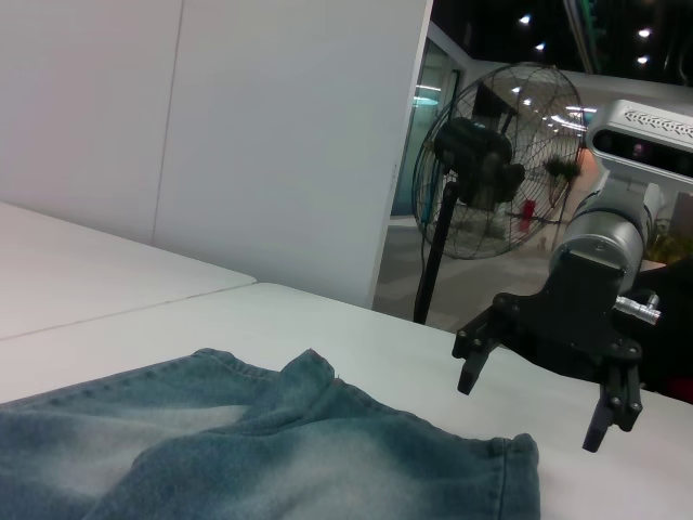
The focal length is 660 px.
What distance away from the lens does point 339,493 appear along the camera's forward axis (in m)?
0.399

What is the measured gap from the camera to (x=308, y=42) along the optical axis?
0.971m

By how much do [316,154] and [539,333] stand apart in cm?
61.6

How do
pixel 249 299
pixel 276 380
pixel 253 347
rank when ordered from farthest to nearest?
pixel 249 299 → pixel 253 347 → pixel 276 380

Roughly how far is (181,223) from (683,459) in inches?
31.08

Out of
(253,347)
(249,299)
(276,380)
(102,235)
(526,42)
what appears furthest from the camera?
(526,42)

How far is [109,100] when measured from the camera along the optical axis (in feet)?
3.619

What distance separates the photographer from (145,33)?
1.065 metres

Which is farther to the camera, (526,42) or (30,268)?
(526,42)

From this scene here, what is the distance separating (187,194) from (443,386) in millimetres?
594

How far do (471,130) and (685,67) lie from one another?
5308 millimetres

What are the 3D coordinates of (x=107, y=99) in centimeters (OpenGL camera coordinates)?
(-38.5, 27.2, -110.4)

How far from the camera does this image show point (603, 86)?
6591mm

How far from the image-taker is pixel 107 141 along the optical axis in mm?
1114

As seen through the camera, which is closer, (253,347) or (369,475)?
(369,475)

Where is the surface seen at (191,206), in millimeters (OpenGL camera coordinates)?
(-241, 92, -1074)

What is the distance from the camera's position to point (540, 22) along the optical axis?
233.98 inches

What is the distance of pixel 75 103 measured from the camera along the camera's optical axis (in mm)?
1127

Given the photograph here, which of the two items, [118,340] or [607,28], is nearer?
[118,340]

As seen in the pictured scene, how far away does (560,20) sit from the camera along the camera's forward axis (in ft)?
19.398

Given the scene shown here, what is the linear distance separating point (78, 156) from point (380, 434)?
871 mm

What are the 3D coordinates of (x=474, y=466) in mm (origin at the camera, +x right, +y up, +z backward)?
(94, -142, -463)

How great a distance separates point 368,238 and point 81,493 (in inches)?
25.88
